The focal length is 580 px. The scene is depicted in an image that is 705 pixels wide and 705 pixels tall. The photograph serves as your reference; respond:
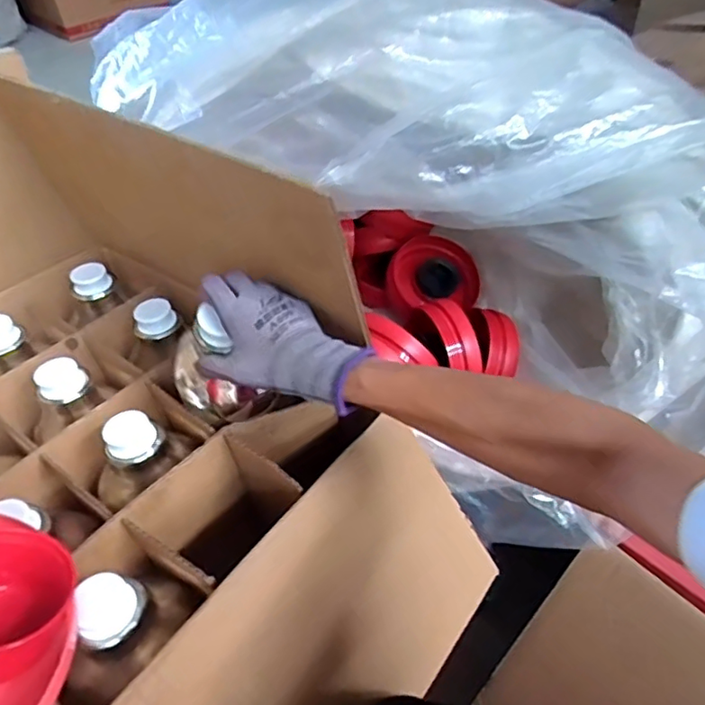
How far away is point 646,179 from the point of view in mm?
628

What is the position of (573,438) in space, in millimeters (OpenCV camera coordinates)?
(142, 55, 358)

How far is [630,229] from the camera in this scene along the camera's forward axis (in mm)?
614

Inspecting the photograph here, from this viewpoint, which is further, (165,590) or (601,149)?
(601,149)

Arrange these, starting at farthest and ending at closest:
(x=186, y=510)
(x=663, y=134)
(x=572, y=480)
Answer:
(x=663, y=134), (x=186, y=510), (x=572, y=480)

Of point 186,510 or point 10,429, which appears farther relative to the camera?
point 10,429

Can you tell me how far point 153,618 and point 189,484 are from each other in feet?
0.40

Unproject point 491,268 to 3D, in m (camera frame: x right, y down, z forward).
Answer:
(0.210, -0.126, 0.860)

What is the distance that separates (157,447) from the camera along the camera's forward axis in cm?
56.9

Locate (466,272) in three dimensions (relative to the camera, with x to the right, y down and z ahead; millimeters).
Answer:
(169, -117, 843)

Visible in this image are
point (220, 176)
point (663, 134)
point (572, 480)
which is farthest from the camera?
point (663, 134)

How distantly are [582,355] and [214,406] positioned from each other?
496mm

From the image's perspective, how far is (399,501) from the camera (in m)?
0.57

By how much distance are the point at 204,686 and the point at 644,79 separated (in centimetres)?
75.5

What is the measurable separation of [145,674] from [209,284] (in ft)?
0.98

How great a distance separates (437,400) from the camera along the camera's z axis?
0.41m

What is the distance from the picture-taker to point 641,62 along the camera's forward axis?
662 mm

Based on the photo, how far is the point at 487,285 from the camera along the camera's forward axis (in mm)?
841

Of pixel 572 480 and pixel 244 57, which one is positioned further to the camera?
pixel 244 57

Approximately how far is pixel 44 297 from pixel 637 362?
73.5cm

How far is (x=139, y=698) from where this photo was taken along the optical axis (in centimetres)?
40.5

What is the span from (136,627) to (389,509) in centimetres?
23.9

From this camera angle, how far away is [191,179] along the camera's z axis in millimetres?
502
